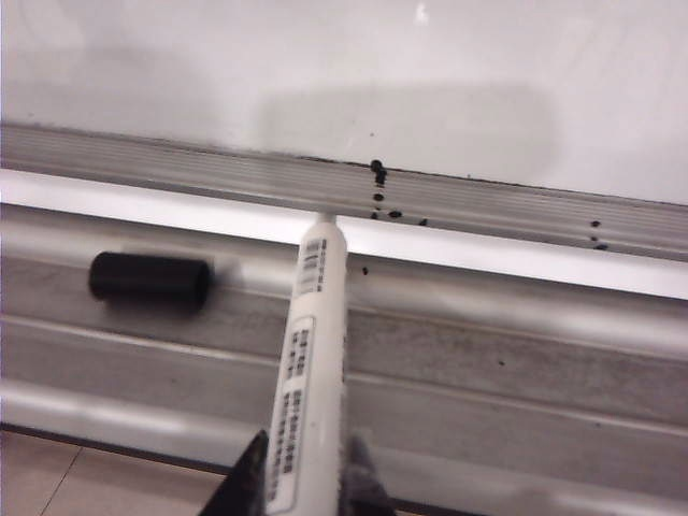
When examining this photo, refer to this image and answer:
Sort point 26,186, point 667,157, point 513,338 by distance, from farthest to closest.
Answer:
point 26,186
point 513,338
point 667,157

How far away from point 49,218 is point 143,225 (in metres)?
0.034

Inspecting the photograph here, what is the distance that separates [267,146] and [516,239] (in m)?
0.078

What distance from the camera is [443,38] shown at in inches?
4.42

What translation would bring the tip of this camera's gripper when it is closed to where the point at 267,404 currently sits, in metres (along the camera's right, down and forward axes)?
(-0.012, 0.001, 0.030)

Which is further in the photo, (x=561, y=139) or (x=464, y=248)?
(x=464, y=248)

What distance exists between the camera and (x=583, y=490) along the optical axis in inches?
4.38

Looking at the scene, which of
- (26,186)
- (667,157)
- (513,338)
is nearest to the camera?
(667,157)

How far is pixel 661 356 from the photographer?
14.1 cm

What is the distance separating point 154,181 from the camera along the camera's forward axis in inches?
6.03

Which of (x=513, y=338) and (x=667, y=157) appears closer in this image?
(x=667, y=157)

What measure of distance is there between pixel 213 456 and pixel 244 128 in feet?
0.286

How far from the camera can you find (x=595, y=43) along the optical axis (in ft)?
0.353

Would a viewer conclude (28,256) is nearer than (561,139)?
No

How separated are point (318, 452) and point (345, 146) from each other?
8.2cm

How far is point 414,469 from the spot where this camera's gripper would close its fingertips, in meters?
0.033

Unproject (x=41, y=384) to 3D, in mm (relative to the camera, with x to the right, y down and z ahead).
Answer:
(-81, 33, 128)

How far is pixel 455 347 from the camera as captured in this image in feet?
0.462

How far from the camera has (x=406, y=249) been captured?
0.495 feet

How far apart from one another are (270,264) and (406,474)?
7.4cm

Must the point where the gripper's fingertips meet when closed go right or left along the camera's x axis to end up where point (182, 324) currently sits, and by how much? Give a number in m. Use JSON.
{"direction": "left", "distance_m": 0.040}

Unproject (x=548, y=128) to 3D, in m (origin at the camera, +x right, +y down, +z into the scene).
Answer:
(0.050, -0.032, 0.123)

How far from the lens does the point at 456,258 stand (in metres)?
0.150

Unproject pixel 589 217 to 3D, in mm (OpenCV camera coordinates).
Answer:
(67, -11, 137)

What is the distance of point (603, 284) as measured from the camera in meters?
0.147

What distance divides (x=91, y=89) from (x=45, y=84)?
0.57 inches
